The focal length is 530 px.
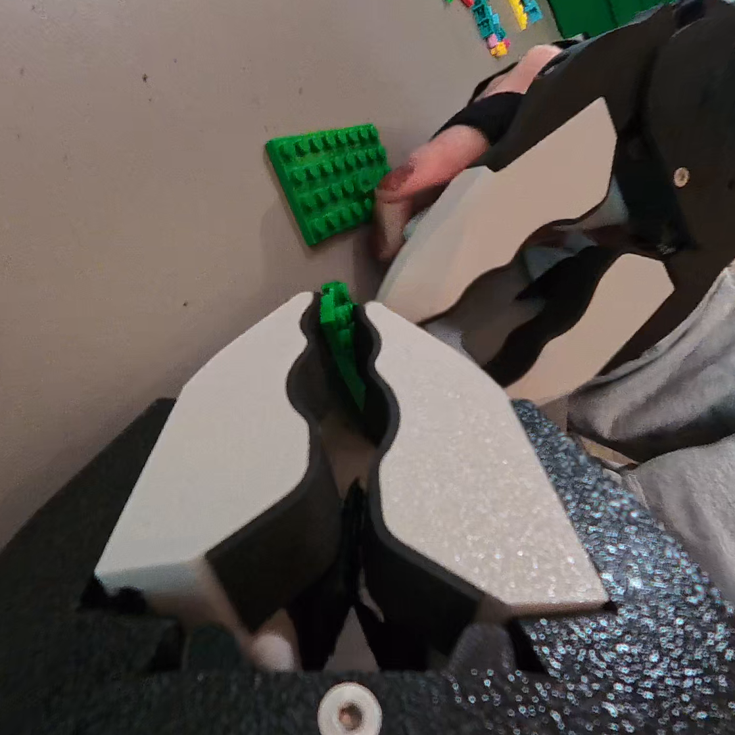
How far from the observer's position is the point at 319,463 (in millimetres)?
81

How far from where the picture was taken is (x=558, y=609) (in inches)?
2.56

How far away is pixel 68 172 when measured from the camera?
101 mm

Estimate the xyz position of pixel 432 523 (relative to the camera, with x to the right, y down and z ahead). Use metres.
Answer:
(0.009, 0.021, 0.074)

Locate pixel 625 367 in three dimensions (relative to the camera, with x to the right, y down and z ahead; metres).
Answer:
(0.177, -0.001, 0.377)

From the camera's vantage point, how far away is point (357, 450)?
0.533ft

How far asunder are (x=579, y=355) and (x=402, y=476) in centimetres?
11.2

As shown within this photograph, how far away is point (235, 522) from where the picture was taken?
7.2 centimetres

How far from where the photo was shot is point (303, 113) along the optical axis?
0.170 meters

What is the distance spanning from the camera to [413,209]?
0.176 m

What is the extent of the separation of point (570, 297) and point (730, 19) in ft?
0.297

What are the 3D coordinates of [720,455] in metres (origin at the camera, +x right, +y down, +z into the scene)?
(0.211, 0.052, 0.332)

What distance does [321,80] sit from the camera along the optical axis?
0.597 ft

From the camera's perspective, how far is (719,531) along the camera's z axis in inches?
11.35
